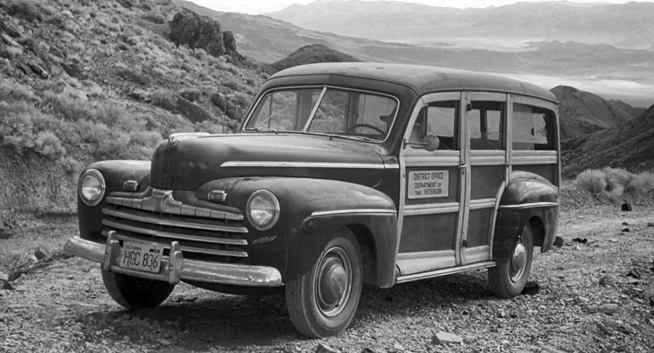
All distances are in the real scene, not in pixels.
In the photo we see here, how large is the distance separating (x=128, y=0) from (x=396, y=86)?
4359 cm

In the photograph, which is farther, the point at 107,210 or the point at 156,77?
the point at 156,77

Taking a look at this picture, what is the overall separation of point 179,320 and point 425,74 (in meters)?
2.78

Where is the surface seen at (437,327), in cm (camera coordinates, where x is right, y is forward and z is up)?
(86, 693, -118)

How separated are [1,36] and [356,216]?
75.1 ft

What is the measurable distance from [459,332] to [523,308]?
133 cm

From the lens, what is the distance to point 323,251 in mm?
5934

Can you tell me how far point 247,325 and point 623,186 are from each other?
16.8 meters

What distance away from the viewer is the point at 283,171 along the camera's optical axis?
242 inches

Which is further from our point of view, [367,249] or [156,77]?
[156,77]

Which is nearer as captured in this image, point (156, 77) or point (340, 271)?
point (340, 271)

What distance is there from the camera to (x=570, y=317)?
755 cm

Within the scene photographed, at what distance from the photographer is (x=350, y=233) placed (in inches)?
243

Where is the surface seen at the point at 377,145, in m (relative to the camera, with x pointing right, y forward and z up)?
(0.39, 6.90, 0.24)

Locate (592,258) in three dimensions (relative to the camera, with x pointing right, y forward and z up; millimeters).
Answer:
(3206, 10766, -989)

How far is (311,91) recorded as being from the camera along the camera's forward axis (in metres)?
7.37

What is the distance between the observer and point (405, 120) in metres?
6.96

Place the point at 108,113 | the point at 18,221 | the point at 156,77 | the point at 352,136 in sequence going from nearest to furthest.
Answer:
1. the point at 352,136
2. the point at 18,221
3. the point at 108,113
4. the point at 156,77

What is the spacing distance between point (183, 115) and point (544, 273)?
20.0 metres

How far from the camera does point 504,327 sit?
23.6ft

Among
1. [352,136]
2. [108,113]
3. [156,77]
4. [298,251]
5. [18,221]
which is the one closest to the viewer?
[298,251]

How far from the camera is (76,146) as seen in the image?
19.1 metres

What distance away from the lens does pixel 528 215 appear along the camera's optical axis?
832cm
